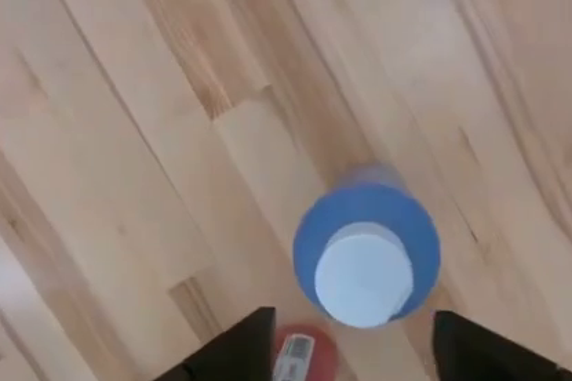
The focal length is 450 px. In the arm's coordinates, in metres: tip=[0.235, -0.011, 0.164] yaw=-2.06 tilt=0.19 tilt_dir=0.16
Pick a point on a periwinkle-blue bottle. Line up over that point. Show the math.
Periwinkle-blue bottle: pixel (365, 258)
Spot straight below the gripper: (361, 301)
Error right in the picture ≈ 0.001 m
Error up in the picture ≈ 0.012 m
Picture right, in the arm's axes = (cos(yaw), sin(yaw)) = (cos(-2.06), sin(-2.06)) = (-0.470, -0.883)
Picture up, in the arm's axes = (-sin(yaw), cos(yaw)) = (0.883, -0.470)
Move = error right × picture right + error up × picture up = 0.001 × (-0.470, -0.883) + 0.012 × (0.883, -0.470) = (0.010, -0.007) m
New position = tip + move = (0.235, -0.011) + (0.010, -0.007) = (0.245, -0.018) m
Distance to move = √(0.010² + (-0.007)²) = 0.012 m
Already lined up (within 0.02 m)? 0.012 < 0.02, so yes
